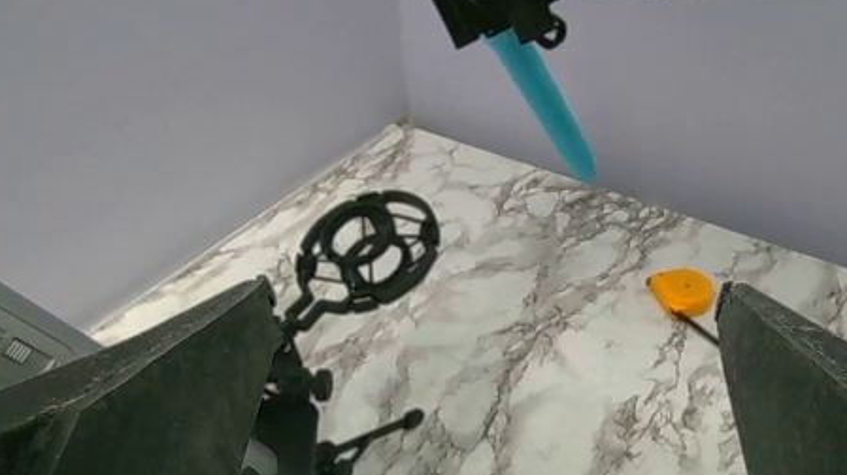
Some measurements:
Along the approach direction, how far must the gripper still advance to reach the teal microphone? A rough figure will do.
36 centimeters.
